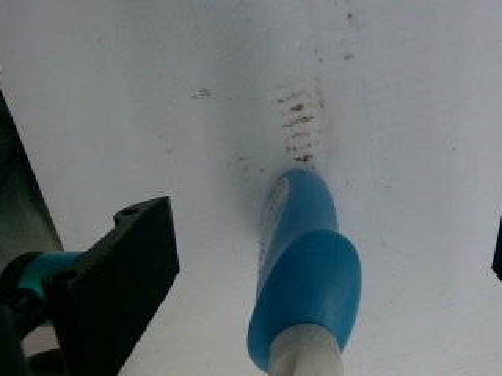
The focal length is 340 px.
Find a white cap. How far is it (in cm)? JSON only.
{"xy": [306, 356], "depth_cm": 13.4}
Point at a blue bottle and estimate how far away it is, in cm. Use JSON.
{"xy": [308, 290], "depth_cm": 15.8}
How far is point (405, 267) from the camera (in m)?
0.35
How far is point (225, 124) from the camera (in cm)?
29.9
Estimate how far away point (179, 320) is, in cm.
35.1
